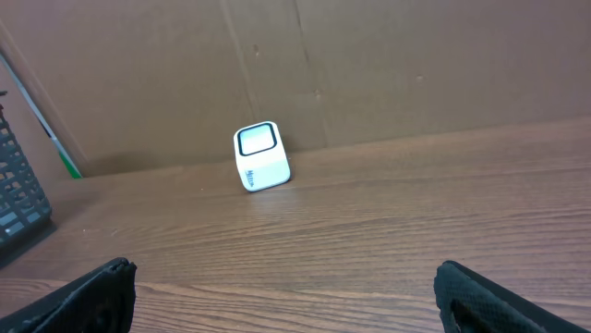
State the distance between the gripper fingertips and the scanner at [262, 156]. 44.5 cm
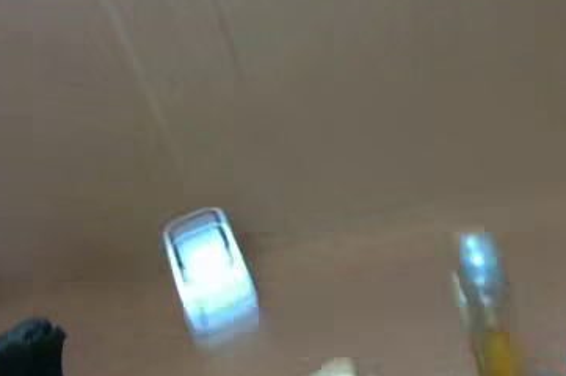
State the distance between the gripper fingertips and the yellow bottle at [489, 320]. 33.6 cm
